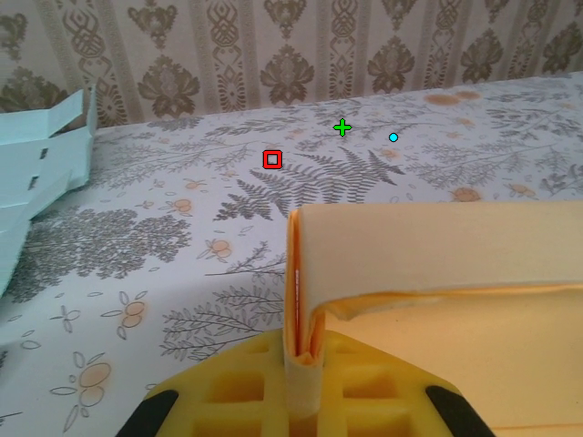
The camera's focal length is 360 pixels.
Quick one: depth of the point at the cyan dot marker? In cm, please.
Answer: about 34.6 cm
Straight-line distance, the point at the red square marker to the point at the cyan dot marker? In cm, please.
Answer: about 12.3 cm
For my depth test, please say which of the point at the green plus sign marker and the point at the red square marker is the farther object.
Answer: the point at the green plus sign marker
